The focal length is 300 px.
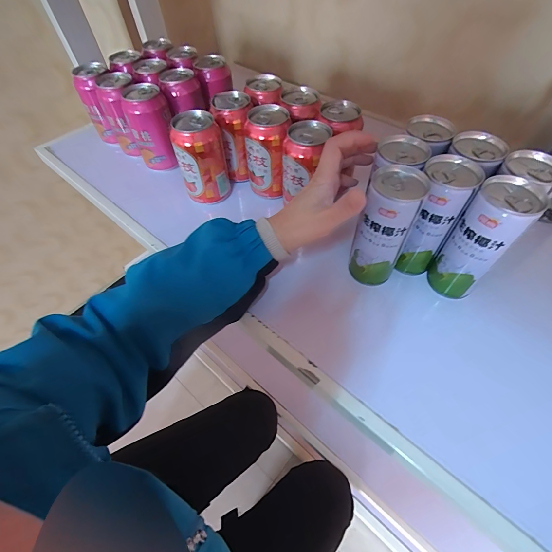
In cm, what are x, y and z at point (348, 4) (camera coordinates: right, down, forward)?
(12.9, -48.1, 53.5)

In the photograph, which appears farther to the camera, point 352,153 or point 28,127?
point 28,127

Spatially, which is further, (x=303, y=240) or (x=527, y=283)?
(x=527, y=283)

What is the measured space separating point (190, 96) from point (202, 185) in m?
0.156

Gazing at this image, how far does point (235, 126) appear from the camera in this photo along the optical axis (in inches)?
16.18

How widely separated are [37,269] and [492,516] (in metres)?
1.184

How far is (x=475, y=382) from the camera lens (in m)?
0.559

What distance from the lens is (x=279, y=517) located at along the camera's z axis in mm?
522

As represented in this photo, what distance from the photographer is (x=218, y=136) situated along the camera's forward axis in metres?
0.398

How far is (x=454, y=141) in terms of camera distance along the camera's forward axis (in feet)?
1.041

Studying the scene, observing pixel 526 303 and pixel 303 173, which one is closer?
pixel 303 173

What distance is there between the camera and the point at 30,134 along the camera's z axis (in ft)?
2.446

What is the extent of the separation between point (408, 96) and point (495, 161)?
0.341 meters

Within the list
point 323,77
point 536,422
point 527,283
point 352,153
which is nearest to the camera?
point 352,153

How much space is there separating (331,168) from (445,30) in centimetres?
41.5

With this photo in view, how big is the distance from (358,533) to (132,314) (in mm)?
948

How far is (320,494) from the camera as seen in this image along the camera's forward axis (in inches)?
21.09

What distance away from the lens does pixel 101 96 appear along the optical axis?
0.463m

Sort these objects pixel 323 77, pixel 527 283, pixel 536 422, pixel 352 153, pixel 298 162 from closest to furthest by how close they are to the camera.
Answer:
pixel 352 153, pixel 298 162, pixel 536 422, pixel 527 283, pixel 323 77

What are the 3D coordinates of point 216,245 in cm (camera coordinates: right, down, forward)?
(-5.8, -3.0, 29.6)

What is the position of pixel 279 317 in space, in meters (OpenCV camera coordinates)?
(0.004, 0.048, 0.348)

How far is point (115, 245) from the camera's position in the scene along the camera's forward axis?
3.465 ft

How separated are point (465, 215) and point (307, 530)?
1.779 feet
